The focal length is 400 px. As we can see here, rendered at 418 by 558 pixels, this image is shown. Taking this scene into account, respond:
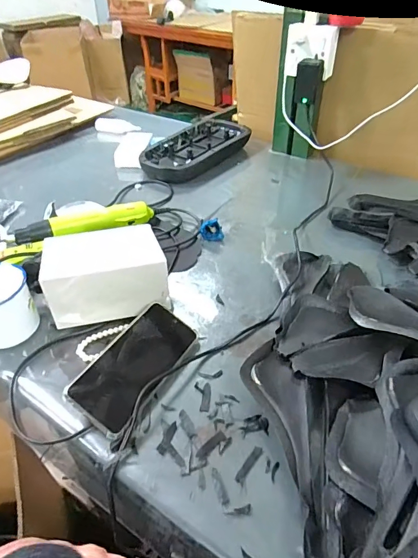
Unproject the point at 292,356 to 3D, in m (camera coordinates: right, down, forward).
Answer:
(0.098, 0.091, 0.469)

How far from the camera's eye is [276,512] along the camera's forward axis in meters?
0.369

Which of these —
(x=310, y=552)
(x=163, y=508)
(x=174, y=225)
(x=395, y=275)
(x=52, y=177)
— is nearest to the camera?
(x=310, y=552)

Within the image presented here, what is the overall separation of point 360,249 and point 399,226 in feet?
0.253

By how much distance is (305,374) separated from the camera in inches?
17.68

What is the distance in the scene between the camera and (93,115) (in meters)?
1.121

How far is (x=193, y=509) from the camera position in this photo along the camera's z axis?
37.5cm

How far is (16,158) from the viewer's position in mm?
991

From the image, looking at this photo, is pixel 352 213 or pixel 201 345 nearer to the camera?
pixel 201 345

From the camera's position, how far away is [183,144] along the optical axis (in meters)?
0.948

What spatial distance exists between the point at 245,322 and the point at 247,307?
34 mm

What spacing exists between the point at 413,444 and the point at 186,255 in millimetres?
427

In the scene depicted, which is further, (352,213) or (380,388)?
(352,213)

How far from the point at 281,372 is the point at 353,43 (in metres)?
0.699

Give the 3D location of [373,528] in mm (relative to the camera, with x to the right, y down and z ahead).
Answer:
(134, 203, 325)

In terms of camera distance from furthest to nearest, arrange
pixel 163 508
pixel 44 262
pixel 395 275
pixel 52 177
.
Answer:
1. pixel 52 177
2. pixel 395 275
3. pixel 44 262
4. pixel 163 508

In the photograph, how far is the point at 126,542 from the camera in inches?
16.70

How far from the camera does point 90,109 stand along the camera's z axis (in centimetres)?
113.1

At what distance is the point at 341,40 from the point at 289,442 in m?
0.783

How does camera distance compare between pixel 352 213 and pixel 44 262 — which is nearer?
pixel 44 262

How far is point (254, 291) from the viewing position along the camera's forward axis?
1.977 feet

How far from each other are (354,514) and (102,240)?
0.425 m

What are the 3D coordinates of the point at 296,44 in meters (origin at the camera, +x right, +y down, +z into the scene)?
(0.168, -0.451, 0.768)
